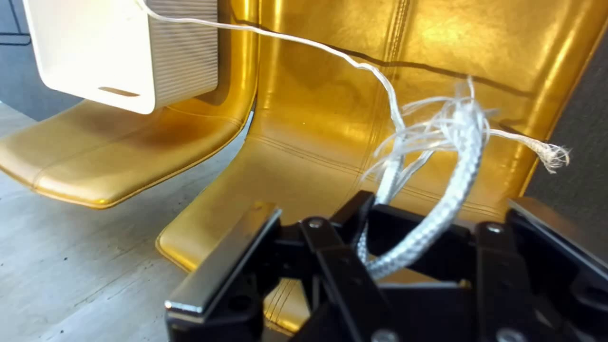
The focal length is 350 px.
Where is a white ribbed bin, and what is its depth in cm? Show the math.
Location: (104, 43)
Edge pixels: (36, 57), (217, 57)
Size in pixels = 217 − 36 = 181 px
True size ≈ 33.4 cm
Depth = focal length × true size / size in pixels = 350 × 33.4 / 181 = 64.6 cm
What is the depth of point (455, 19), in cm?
43.9
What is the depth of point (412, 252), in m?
0.132
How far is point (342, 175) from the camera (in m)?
0.548
